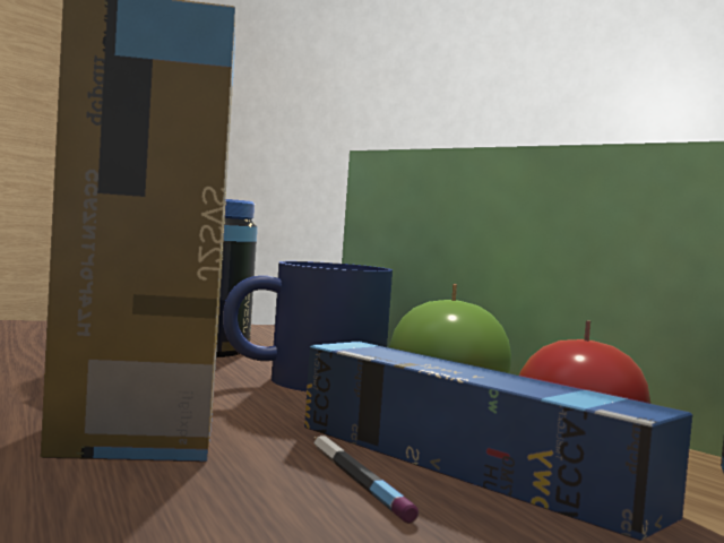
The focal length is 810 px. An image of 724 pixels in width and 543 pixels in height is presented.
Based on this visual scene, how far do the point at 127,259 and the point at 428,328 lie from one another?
7.35 inches

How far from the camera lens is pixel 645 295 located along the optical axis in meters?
0.470

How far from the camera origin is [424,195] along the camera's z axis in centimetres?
60.0

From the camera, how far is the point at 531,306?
1.735 feet

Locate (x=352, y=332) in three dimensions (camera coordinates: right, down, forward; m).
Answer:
(-0.006, 0.039, 0.525)

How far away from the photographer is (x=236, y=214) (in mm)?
625

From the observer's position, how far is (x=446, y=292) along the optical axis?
0.583m

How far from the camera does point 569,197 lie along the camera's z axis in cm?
50.9

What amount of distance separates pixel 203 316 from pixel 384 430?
10.6 centimetres

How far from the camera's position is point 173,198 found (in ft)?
1.157

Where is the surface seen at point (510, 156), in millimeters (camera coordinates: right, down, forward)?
(99, -77, 542)

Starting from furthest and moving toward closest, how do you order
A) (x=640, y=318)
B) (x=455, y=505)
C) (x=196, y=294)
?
(x=640, y=318) → (x=196, y=294) → (x=455, y=505)

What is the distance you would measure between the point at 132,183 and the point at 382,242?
30.5 cm

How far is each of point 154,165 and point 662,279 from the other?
289 millimetres

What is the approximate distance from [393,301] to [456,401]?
10.28 inches

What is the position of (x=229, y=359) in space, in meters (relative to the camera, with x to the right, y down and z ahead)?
(-0.103, 0.068, 0.626)

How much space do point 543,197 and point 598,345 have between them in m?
0.150

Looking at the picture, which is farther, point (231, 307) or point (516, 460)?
point (231, 307)

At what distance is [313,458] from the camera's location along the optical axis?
0.381 meters

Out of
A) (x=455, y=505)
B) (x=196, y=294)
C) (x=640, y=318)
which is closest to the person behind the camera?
(x=455, y=505)

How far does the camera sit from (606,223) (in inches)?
19.26

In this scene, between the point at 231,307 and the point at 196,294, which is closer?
the point at 196,294

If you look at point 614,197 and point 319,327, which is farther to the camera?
point 319,327
